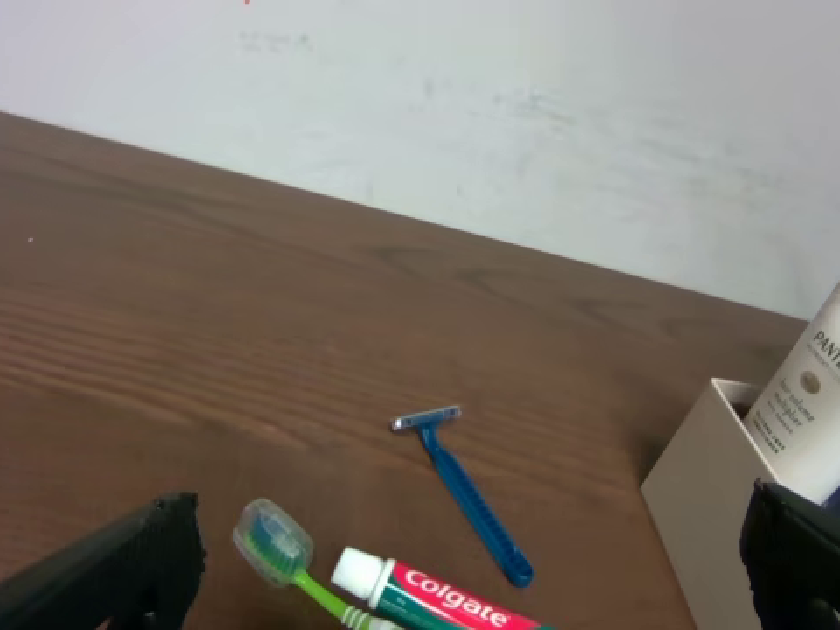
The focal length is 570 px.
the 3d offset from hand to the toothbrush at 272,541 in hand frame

8.1 cm to the left, 12.4 cm down and 10.7 cm forward

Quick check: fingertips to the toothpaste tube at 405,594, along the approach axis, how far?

9.5 cm

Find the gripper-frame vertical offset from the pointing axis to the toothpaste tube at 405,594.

14.2 cm down

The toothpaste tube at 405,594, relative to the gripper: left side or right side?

left

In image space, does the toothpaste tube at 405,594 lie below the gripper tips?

yes

